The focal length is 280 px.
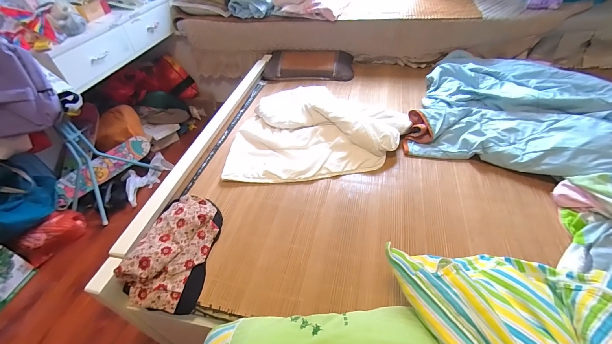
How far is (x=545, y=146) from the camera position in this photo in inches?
37.25

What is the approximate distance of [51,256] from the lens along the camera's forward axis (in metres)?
1.337

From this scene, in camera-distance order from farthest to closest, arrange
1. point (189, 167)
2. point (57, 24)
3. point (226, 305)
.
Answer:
1. point (57, 24)
2. point (189, 167)
3. point (226, 305)

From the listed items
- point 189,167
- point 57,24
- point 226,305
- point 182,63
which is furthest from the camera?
point 182,63

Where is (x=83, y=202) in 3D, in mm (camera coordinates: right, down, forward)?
(-1179, 163, 1486)

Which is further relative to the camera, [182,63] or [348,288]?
[182,63]

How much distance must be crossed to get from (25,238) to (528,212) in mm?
1972

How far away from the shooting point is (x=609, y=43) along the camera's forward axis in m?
1.373

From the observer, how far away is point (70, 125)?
141.9cm

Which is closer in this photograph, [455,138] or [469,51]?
[455,138]

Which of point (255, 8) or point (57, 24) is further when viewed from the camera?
point (255, 8)

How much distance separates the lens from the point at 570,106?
3.283 feet

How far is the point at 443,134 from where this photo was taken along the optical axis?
1.104m

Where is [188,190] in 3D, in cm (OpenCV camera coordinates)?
(-43.3, 6.9, 103.5)

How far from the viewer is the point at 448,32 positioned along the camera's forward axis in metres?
1.467

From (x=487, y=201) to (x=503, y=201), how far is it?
0.169 ft

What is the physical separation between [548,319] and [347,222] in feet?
1.640

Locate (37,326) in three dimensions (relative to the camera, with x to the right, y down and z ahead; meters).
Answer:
(-1.061, 0.613, 1.112)

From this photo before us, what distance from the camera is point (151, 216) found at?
88.4 centimetres

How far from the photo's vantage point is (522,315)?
0.549 metres

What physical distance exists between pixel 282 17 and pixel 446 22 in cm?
88.5

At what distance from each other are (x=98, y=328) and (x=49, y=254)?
523 mm

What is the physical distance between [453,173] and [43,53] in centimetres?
167.9
